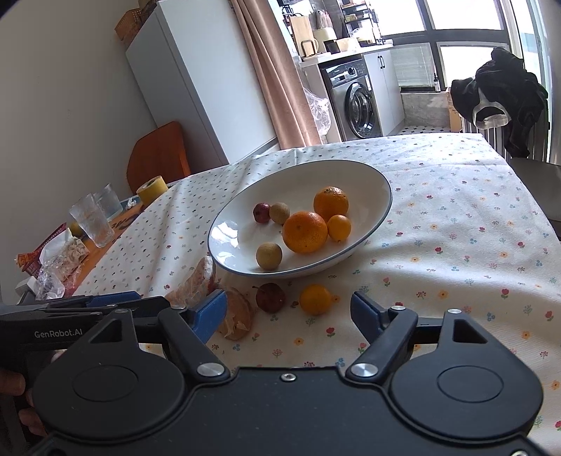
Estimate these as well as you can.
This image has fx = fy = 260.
Give me the depth of pixel column 276, row 55.

43 in from the camera.

Is distance camera to pixel column 457, row 322 smaller than 1.7 in?

No

What's the distance from my viewpoint to pixel column 95, row 259?

That's 19 in.

For this image, is the camera closer to pixel column 444, row 80 or not, when compared with pixel column 495, row 288?

No

Which is at less depth: pixel column 112, row 225 or pixel column 468, row 147?

Looks like pixel column 468, row 147.

Report the point-to-point distance between pixel column 457, row 322 and pixel column 444, row 80.

My estimate is 113 in.

